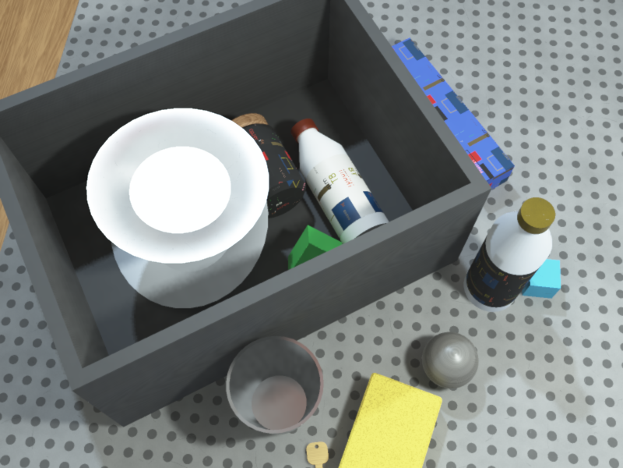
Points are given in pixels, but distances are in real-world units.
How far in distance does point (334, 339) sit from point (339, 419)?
0.084m

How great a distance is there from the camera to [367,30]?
0.719 meters

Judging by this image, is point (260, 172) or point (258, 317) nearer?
point (258, 317)

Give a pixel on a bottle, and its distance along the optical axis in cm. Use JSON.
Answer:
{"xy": [510, 255], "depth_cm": 65.1}

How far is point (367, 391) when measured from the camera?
2.310 feet

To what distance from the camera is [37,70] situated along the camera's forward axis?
2068mm

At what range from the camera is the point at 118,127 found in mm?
783

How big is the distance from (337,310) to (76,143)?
336 millimetres

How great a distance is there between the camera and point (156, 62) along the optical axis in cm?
72.4

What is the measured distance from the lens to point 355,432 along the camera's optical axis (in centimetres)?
68.8

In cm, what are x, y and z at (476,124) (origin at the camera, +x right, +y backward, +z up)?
(19.3, -82.8, 12.8)

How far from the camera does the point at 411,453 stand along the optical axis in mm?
679

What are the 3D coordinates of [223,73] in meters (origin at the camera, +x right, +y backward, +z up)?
(-0.099, -0.791, 0.179)

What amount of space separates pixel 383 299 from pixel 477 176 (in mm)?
194

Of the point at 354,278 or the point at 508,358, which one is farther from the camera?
the point at 508,358

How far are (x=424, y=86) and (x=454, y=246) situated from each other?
8.59 inches

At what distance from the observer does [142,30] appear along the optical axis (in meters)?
0.936

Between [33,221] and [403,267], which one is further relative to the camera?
[403,267]
